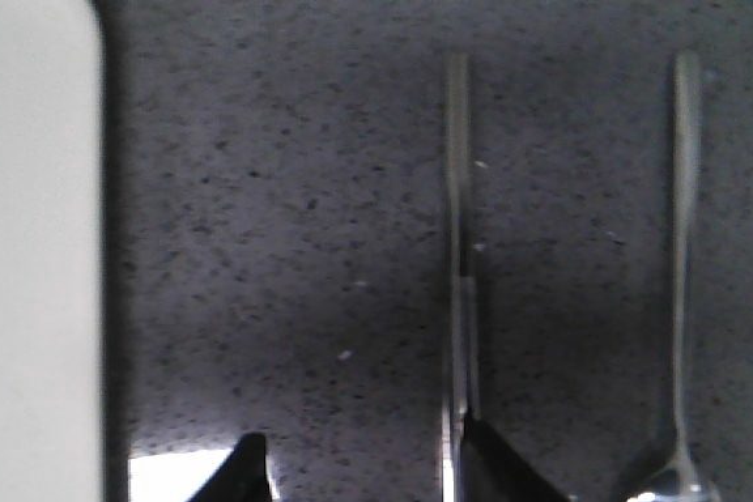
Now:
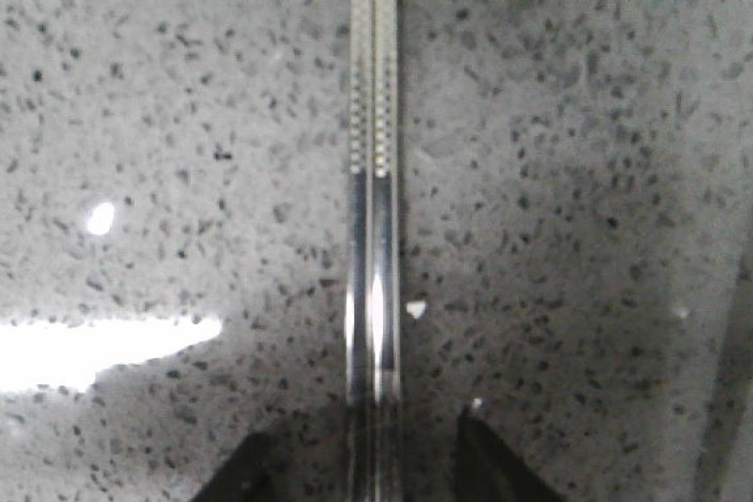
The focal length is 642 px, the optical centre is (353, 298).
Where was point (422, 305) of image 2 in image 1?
[481, 243]
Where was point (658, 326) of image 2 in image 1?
[608, 250]
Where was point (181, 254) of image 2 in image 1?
[352, 219]
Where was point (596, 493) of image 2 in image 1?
[587, 349]
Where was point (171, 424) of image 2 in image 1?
[346, 316]
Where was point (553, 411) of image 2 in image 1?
[557, 301]
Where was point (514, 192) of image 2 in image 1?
[525, 181]
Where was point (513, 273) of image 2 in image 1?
[528, 224]
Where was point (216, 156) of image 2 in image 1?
[371, 167]
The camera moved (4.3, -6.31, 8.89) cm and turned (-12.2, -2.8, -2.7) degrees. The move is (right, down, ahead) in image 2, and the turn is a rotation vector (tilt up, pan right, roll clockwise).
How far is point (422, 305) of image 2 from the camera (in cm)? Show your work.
In image 1: (481, 243)
Lens distortion: small
Without the rotation = (481, 243) rotated by (12.2, 2.8, 2.7) degrees = (526, 106)
Shift in y = 106 − 305 = -199 px
Pixels from centre = 106 − 298 = -192 px
Depth = (focal length × move down − pixels from centre × move ahead) / shift = (642 × (-6.31) − (-192) × 8.89) / (-199) = (-4051.02 − (-1706.88)) / (-199) = -2344.14 / (-199) = 11.8 cm
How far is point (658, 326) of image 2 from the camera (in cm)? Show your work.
In image 1: (608, 250)
Lens distortion: small
Without the rotation = (608, 250) rotated by (12.2, 2.8, 2.7) degrees = (661, 119)
Shift in y = 119 − 326 = -207 px
Pixels from centre = 119 − 298 = -179 px
Depth = (focal length × move down − pixels from centre × move ahead) / shift = (642 × (-6.31) − (-179) × 8.89) / (-207) = (-4051.02 − (-1591.31)) / (-207) = -2459.71 / (-207) = 11.9 cm
